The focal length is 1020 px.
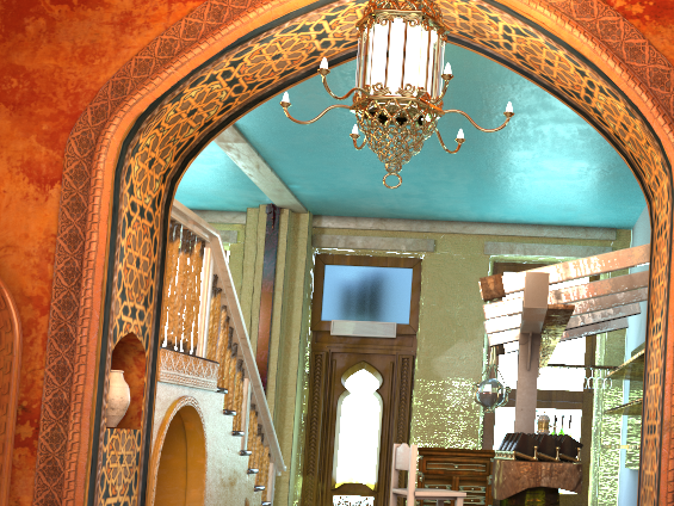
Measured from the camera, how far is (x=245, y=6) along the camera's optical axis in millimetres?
6914

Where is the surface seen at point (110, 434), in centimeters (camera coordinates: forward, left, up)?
(692, 145, -120)

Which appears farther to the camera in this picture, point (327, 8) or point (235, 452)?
point (235, 452)

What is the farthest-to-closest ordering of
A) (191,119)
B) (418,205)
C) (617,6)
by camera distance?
(418,205), (191,119), (617,6)

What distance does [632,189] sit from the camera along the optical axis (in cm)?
1182

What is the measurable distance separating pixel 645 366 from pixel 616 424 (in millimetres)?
6785

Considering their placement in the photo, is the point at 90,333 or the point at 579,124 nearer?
the point at 90,333

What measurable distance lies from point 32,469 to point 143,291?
1464 millimetres

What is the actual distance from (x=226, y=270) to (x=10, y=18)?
3.05 m

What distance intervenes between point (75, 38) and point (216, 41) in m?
0.92

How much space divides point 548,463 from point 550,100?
3.47m

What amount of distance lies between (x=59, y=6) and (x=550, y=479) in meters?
4.61

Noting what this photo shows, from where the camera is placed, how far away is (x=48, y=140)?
698cm

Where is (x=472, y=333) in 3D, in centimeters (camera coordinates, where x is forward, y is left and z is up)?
(1405, -188, -111)

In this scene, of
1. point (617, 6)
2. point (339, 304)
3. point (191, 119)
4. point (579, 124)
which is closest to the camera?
point (617, 6)

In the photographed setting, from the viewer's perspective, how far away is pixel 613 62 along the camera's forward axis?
639cm

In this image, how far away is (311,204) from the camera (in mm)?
14029

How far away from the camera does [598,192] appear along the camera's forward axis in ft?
39.8

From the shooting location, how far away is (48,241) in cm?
686

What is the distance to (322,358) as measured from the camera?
14.4 meters

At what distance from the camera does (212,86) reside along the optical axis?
737 centimetres

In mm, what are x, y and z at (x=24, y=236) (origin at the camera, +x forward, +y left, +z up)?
(6894, 1934, 74)
